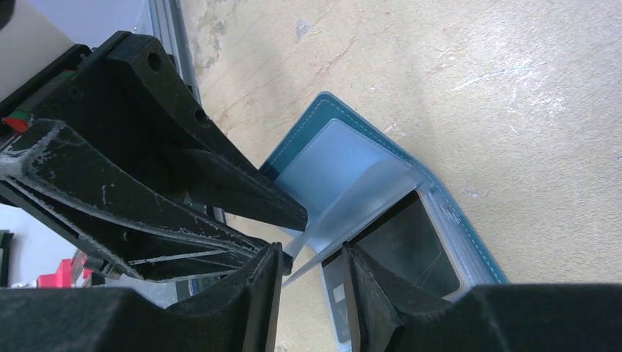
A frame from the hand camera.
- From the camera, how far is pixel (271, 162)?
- around 7.2 in
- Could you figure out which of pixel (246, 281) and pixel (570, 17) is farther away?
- pixel (570, 17)
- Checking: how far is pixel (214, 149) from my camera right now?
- around 6.2 in
